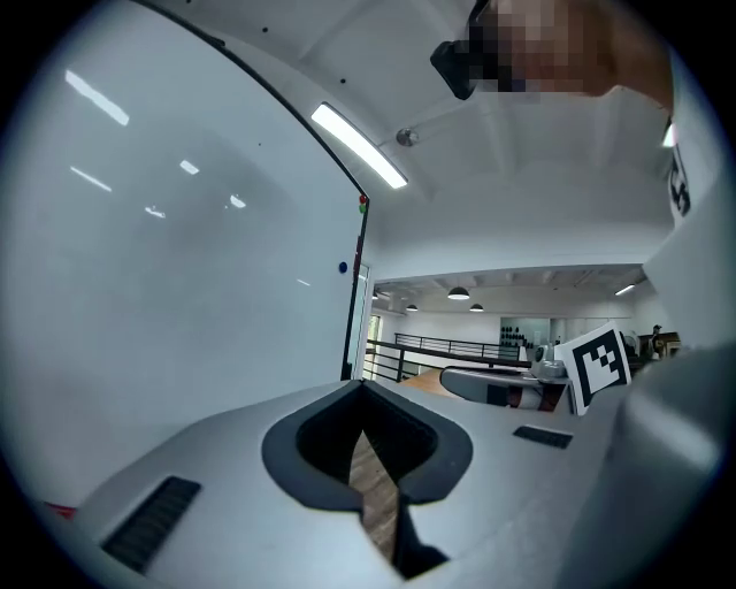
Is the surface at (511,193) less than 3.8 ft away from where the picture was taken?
No.
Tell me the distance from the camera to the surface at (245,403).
0.8 ft.
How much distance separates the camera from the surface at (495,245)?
7.3 ft.
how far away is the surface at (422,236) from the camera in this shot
9.8 ft.
